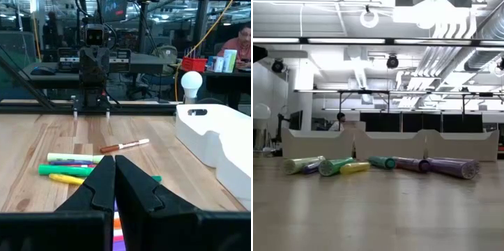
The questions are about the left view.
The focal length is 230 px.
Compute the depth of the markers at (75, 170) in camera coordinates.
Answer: The markers at (75, 170) sits about 40.5 cm away.
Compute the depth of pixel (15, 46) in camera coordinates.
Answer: Pixel (15, 46) sits about 255.4 cm away.
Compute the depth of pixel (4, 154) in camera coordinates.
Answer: Pixel (4, 154) sits about 45.6 cm away.
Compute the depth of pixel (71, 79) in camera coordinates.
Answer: Pixel (71, 79) sits about 73.0 cm away.
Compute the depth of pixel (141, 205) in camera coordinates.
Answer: Pixel (141, 205) sits about 6.4 cm away.
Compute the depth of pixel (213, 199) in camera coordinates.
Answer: Pixel (213, 199) sits about 38.8 cm away.
